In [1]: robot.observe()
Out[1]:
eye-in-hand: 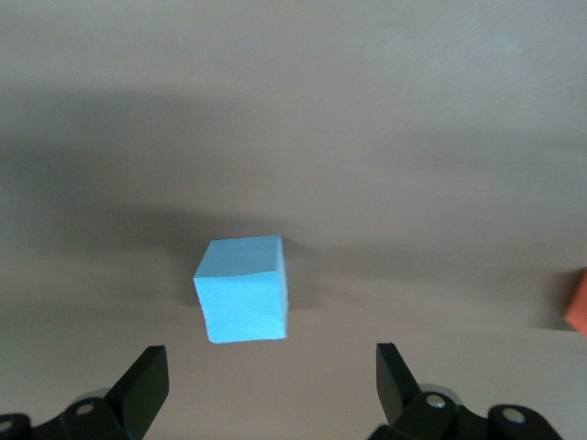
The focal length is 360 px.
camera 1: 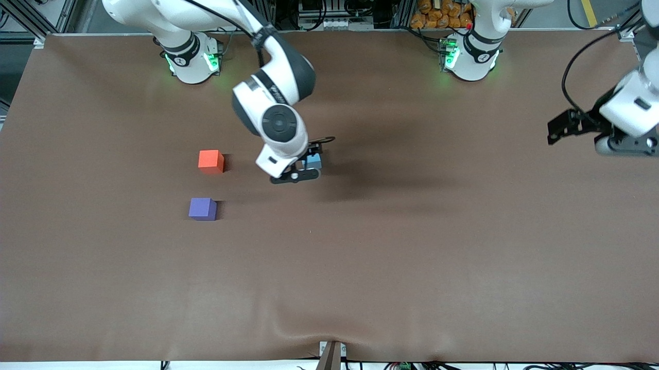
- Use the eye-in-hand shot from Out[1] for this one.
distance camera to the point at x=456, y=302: 13.1 in
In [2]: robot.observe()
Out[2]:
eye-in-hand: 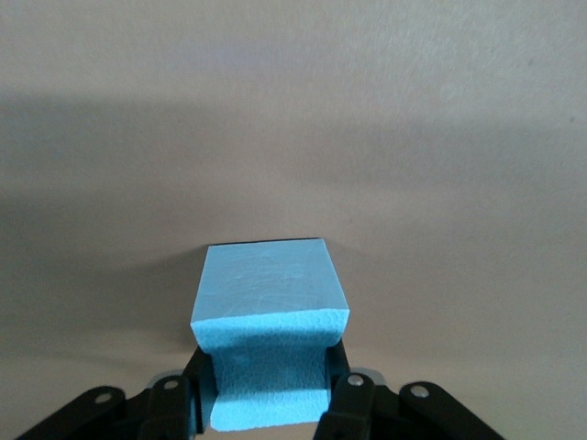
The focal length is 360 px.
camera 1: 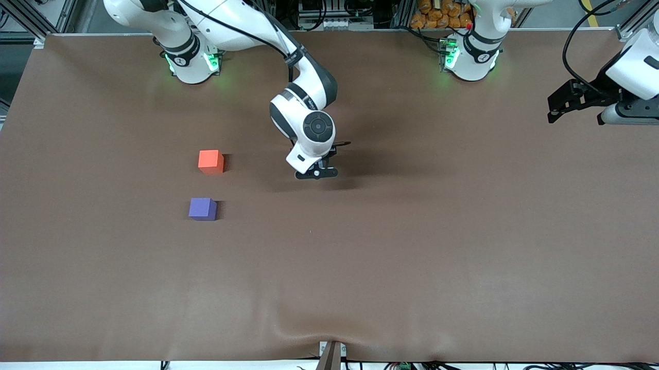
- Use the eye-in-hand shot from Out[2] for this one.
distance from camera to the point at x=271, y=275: 6.1 in
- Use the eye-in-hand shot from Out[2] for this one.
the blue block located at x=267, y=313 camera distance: 5.2 in
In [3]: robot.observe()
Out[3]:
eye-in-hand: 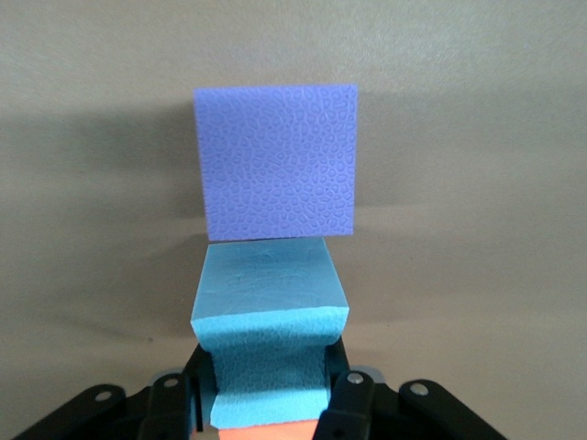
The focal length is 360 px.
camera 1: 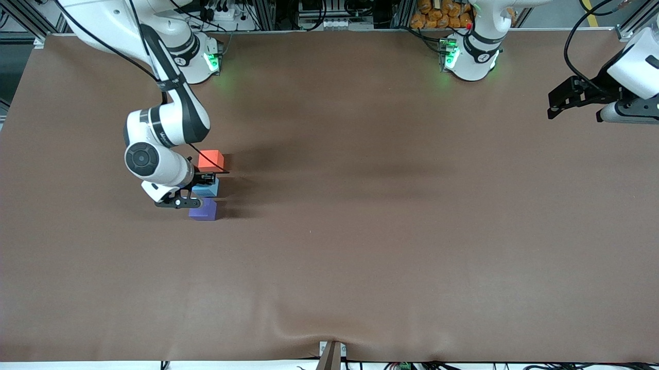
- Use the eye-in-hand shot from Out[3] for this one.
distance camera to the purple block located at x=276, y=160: 5.5 in
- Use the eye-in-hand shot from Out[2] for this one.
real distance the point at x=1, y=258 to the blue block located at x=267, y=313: 5.7 in
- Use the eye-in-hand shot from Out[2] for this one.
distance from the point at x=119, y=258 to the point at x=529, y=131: 8.7 in
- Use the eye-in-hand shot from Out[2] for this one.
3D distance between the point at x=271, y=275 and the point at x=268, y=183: 1.9 in
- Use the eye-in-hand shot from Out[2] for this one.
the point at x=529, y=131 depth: 7.1 in
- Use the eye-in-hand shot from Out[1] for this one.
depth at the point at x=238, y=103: 10.4 in
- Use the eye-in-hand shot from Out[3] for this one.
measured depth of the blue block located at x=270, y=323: 5.1 in
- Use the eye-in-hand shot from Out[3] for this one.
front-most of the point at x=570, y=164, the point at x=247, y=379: The point at x=247, y=379
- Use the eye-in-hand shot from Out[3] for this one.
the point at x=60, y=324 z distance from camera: 9.2 in
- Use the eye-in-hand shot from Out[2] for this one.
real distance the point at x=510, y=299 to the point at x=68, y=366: 10.6 in
